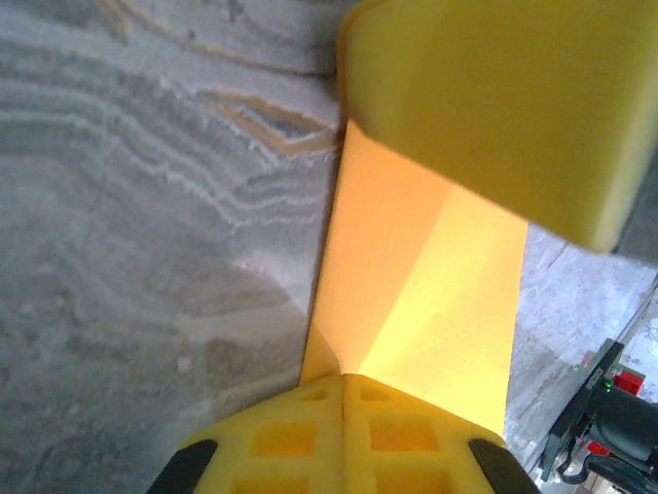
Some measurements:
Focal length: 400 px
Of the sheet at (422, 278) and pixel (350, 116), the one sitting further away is the sheet at (422, 278).
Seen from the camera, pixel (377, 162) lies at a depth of 0.078 m.
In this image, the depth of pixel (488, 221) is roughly 0.116 m.
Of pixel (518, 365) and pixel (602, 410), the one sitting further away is pixel (602, 410).
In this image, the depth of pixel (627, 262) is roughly 0.336 m.
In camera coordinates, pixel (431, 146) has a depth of 0.053 m.
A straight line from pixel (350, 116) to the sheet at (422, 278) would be 0.053 m long.
